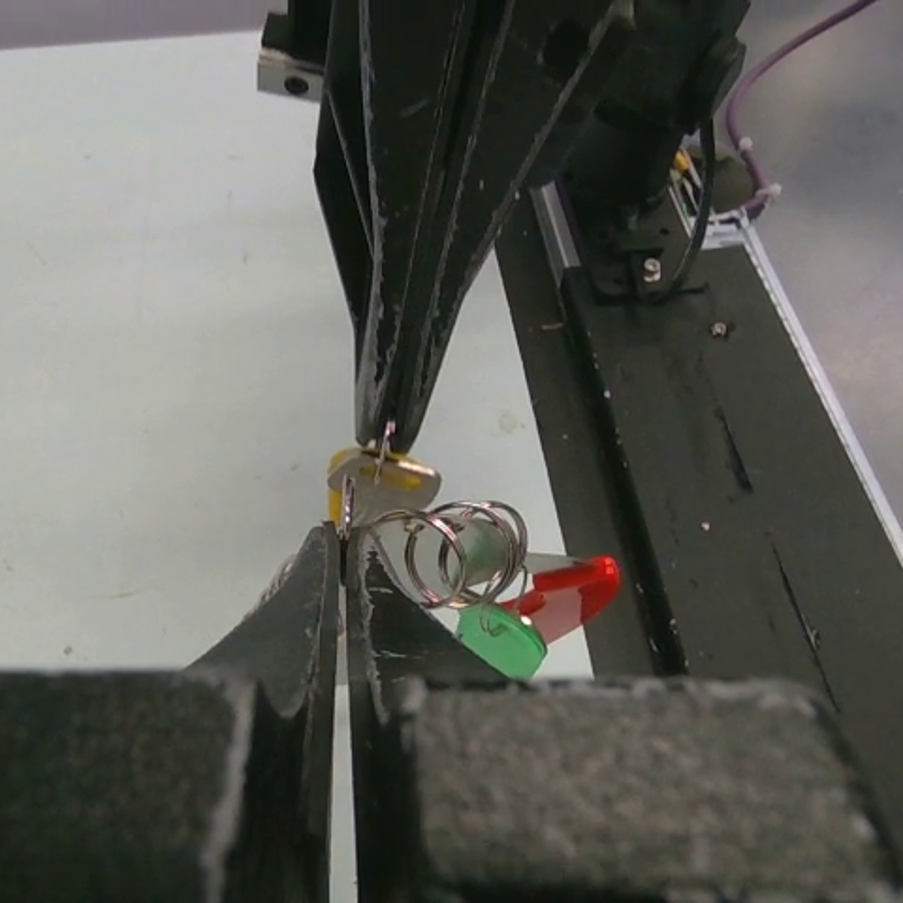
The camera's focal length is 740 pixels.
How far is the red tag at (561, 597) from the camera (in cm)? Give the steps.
Actual size ~ 3.0 cm
Endpoints: (529, 617), (616, 565)
Size in pixels = sqrt((616 - 529)**2 + (617 - 565)**2) = 101 px
Distance from the camera = focal length * actual size / size in pixels = 740 * 3.0 / 101 = 22.0 cm
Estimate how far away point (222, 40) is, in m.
0.607
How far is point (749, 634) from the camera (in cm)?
34.3
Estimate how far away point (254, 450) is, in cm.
40.4
